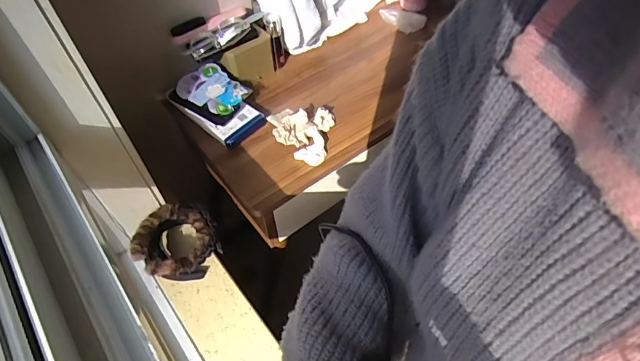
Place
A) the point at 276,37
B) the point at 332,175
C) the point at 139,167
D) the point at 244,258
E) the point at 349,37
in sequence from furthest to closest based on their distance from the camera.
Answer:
the point at 244,258, the point at 349,37, the point at 276,37, the point at 332,175, the point at 139,167

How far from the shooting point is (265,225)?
84.3 cm

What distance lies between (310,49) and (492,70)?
95.7cm

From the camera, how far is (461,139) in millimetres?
235

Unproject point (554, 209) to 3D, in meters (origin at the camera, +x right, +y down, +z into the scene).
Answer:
(0.108, 0.014, 0.187)

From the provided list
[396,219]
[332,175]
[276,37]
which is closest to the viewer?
[396,219]

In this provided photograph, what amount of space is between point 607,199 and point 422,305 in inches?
5.80

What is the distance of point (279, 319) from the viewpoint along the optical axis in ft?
4.92

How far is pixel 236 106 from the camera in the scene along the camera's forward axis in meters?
0.91

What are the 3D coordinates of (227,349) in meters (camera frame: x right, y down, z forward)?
(-0.176, 0.321, 0.772)

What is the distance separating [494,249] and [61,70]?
0.61 m

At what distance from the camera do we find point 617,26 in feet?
0.56

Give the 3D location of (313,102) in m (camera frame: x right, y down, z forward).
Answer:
(-0.017, -0.186, 0.978)

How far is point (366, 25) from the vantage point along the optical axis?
1.21m

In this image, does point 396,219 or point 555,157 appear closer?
point 555,157

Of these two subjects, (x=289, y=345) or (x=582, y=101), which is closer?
(x=582, y=101)

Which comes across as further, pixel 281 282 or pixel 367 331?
pixel 281 282

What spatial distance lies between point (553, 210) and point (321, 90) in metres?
0.86

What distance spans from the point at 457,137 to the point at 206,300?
2.374 feet

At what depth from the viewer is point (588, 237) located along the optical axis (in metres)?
0.17

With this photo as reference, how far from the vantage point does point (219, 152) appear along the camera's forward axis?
2.943 feet

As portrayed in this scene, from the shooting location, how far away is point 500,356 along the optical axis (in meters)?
0.20

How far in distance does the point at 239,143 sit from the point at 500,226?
2.466 feet
